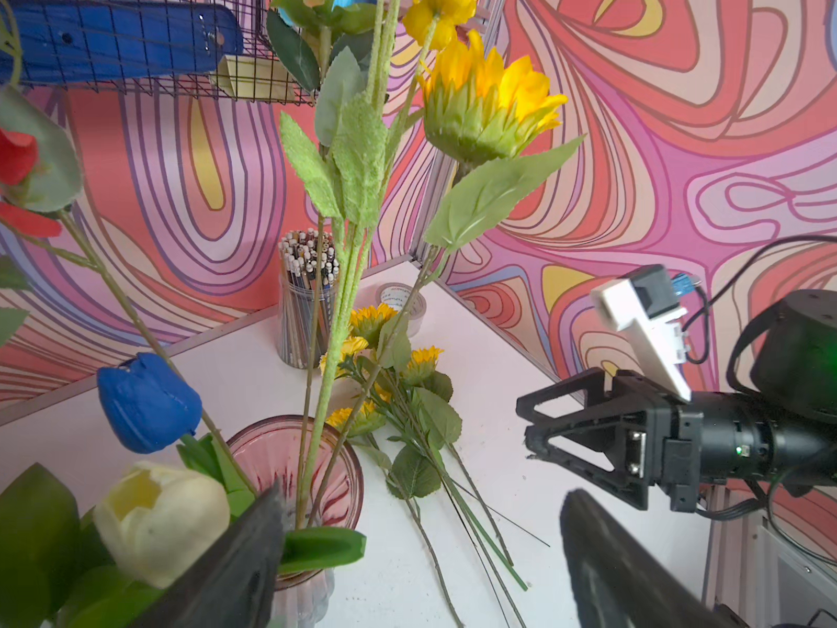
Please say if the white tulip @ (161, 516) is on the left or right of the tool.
It's left for the white tulip @ (161, 516).

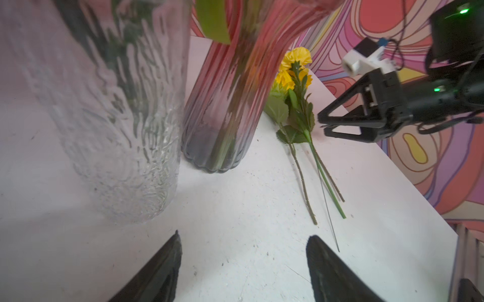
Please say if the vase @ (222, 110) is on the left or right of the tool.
It's left for the vase @ (222, 110).

